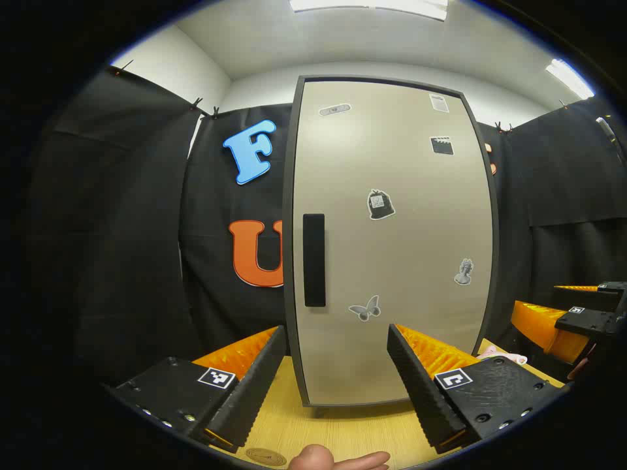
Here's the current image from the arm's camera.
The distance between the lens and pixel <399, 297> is 28.5 cm.
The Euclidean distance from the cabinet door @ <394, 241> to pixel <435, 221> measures 7.8 cm.
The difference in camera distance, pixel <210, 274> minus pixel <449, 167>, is 52.3 cm.
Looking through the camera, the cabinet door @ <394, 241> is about 28.8 cm away.
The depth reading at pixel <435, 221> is 28.2 cm.
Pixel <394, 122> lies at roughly 29.3 cm from the camera.
